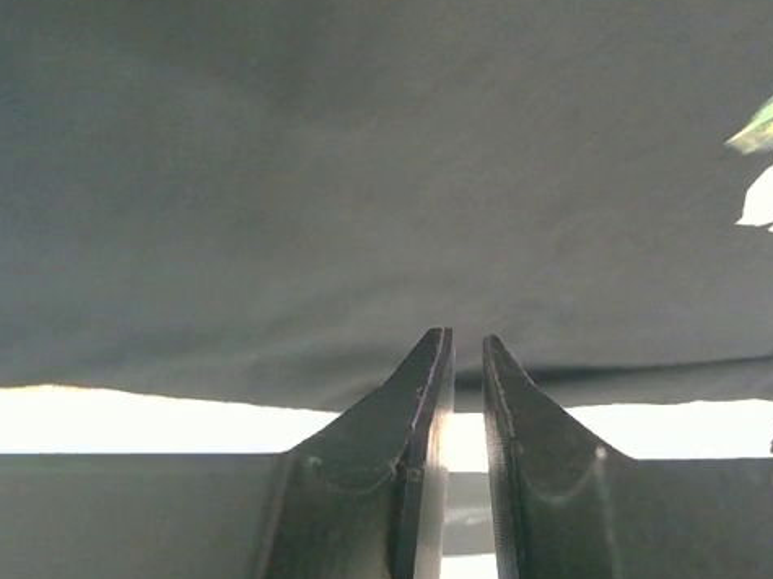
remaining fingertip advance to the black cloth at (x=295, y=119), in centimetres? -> 5.9 cm ahead.
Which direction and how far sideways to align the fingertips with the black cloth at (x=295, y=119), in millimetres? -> Best guess: 46 mm left.
